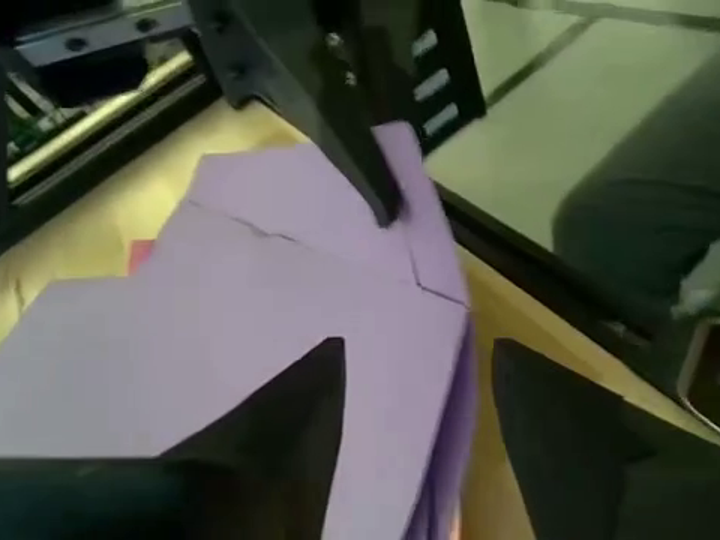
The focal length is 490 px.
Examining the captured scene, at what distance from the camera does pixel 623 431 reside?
0.207ft

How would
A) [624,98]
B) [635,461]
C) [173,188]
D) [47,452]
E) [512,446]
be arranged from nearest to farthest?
[635,461] < [512,446] < [47,452] < [173,188] < [624,98]

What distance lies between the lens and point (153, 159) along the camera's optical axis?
15.68 inches

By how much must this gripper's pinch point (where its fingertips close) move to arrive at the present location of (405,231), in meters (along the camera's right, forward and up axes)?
(0.000, 0.040, 0.032)

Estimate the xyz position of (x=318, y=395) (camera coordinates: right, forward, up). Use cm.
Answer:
(-0.6, 7.5, -1.9)

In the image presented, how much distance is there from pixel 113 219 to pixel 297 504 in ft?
1.159

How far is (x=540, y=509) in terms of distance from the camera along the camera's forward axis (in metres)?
0.081

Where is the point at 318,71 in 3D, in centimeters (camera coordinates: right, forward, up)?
(-1.1, 13.0, 5.3)

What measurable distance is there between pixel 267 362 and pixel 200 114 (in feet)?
0.950

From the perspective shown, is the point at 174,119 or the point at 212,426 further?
the point at 174,119

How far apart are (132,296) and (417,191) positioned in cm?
20.8

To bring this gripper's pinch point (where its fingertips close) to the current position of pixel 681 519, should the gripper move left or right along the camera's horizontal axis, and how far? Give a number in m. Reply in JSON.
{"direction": "right", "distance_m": 0.020}

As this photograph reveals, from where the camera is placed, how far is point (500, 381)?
0.099 m

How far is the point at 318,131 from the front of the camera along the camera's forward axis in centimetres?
13.9

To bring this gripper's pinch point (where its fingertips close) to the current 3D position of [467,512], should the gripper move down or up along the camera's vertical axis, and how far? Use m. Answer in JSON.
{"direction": "down", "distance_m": 0.054}

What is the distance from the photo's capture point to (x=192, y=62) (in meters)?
0.441

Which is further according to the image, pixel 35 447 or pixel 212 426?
pixel 35 447

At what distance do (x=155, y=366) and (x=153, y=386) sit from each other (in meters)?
0.011

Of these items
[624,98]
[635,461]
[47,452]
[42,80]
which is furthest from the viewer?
[624,98]

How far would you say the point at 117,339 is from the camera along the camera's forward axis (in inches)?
10.34

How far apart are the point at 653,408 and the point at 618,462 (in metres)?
0.100

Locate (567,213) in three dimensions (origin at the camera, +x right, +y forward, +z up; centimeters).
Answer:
(24.3, 55.9, 6.6)

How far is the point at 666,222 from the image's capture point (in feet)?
1.567

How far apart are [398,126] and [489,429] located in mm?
101

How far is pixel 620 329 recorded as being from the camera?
0.163m

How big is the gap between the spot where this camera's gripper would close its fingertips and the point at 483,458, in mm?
65
